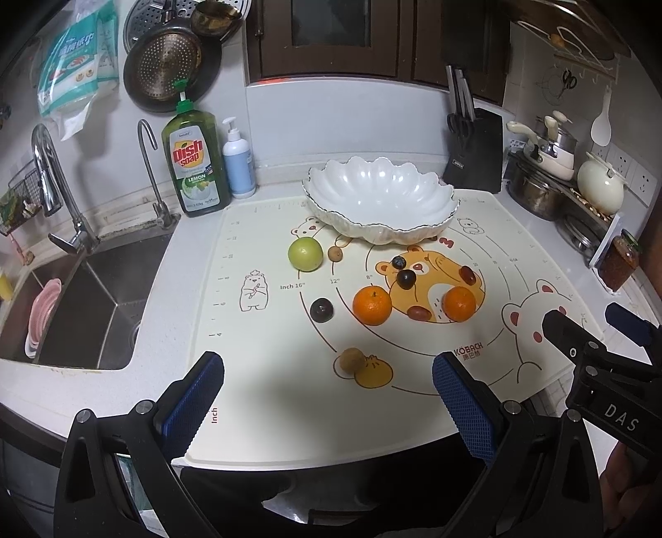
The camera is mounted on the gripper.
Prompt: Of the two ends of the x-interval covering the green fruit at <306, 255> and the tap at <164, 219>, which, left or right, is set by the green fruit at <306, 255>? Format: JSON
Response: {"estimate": "right"}

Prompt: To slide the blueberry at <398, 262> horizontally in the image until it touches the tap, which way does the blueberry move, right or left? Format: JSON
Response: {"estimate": "left"}

